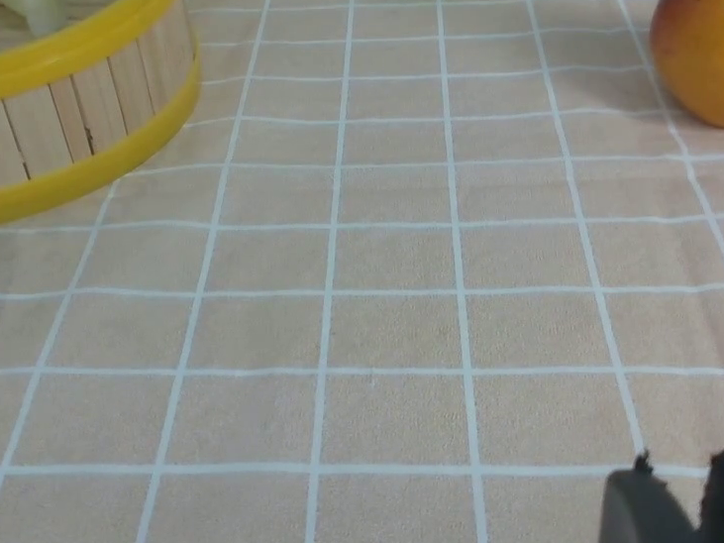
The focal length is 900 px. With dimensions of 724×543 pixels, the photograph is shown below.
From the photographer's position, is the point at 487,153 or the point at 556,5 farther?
the point at 556,5

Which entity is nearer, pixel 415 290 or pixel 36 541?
pixel 36 541

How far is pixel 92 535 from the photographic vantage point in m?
0.252

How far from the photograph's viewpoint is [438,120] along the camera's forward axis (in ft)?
1.357

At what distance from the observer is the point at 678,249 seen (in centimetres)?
33.7

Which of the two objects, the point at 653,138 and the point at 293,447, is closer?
the point at 293,447

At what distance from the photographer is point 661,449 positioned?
0.881 ft

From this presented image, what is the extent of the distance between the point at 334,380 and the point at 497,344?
0.187 ft

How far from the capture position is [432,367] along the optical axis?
0.975 ft

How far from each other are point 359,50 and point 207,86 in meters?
0.081

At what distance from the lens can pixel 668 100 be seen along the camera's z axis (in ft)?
1.364

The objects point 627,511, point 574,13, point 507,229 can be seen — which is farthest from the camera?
point 574,13

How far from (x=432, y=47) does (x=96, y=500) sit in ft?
0.975

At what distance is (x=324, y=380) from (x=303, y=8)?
0.281 m

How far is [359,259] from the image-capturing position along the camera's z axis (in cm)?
34.1

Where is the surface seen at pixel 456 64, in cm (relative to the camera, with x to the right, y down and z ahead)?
(4.6, -10.2, 45.2)

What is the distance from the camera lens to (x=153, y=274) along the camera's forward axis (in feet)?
1.109

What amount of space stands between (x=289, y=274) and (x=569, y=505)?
5.33 inches

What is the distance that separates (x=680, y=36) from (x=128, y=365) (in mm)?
257

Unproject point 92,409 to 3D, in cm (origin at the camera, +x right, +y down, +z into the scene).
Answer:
(-8.8, 4.5, 28.8)

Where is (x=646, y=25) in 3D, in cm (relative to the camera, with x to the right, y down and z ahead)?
(14.4, -12.4, 47.1)

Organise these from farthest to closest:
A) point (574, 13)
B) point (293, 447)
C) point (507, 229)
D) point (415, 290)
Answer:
point (574, 13) > point (507, 229) > point (415, 290) > point (293, 447)

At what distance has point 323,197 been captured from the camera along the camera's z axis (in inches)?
14.67
